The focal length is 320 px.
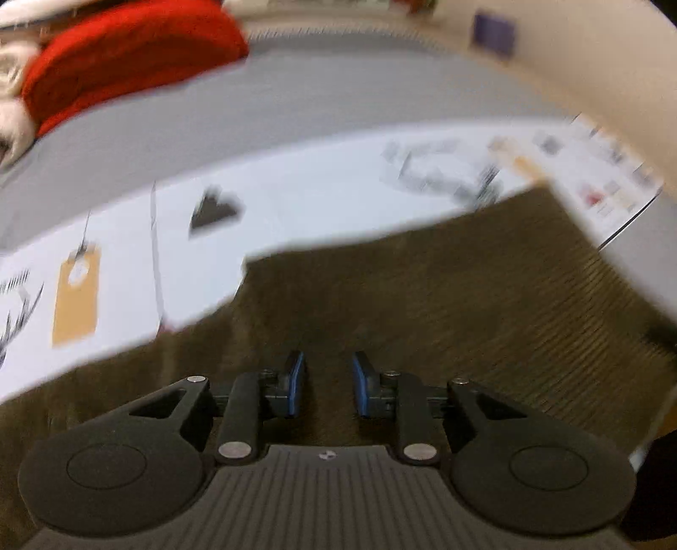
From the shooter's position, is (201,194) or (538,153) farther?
(538,153)

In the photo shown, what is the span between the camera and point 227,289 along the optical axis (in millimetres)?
238

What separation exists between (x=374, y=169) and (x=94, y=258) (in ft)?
1.048

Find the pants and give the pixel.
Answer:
(423, 305)

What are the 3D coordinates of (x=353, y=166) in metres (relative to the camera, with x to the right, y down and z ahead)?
(0.024, -0.134, 0.341)

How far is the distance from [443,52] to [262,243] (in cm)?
105.7

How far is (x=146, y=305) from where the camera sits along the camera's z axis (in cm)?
22.5

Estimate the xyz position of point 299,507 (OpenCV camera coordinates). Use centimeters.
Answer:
(-0.6, 4.0, 4.5)

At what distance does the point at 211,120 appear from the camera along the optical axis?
41.5cm

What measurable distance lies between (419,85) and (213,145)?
44.6 cm

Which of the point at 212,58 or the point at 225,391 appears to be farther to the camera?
the point at 212,58

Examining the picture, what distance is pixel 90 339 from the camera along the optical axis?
202mm

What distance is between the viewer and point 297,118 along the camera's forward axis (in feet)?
1.359

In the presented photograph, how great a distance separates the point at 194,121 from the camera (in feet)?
1.364

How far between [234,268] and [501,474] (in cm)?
23.6

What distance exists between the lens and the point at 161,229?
0.906ft

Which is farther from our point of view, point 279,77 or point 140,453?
point 279,77

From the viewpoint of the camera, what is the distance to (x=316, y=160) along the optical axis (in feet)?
1.135
